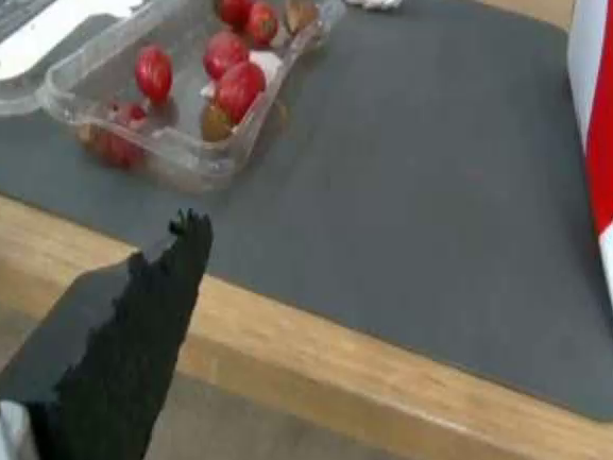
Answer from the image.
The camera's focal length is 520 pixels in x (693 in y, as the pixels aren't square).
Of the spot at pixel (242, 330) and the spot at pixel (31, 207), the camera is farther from the spot at pixel (31, 207).
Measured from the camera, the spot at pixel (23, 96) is 31 cm away.
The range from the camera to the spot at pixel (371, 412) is 21 cm.
